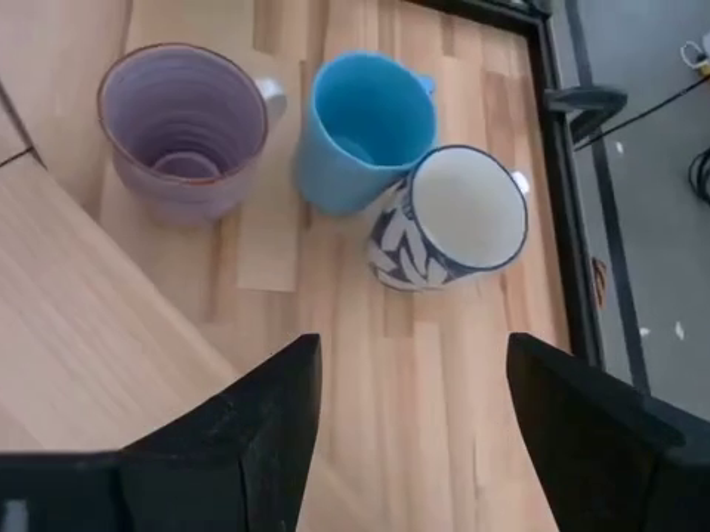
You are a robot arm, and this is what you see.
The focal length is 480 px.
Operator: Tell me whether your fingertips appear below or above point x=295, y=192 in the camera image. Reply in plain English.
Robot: The fingertips appear below point x=295, y=192 in the camera image.
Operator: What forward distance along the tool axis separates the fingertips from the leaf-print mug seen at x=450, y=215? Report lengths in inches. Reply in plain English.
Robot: Measured along the approach axis, the fingertips are short of the leaf-print mug seen at x=450, y=215 by 7.6 inches.
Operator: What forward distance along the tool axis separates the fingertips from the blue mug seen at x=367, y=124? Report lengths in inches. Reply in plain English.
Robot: Measured along the approach axis, the fingertips are short of the blue mug seen at x=367, y=124 by 11.5 inches.
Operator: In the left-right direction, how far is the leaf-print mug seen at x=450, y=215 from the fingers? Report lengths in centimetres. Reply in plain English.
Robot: In the left-right direction, the leaf-print mug seen at x=450, y=215 is displaced from the claw by 3.5 centimetres right.
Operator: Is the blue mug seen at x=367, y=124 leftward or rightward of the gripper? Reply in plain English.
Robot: In the photo, the blue mug seen at x=367, y=124 is found to the left of the gripper.
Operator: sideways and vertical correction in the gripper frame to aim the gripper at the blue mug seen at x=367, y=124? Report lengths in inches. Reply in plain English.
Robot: The sideways and vertical offset from the gripper's axis to the blue mug seen at x=367, y=124 is 0.7 inches left and 1.2 inches up.
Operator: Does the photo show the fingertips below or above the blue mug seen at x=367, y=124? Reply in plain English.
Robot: In the photo, the fingertips are below the blue mug seen at x=367, y=124.
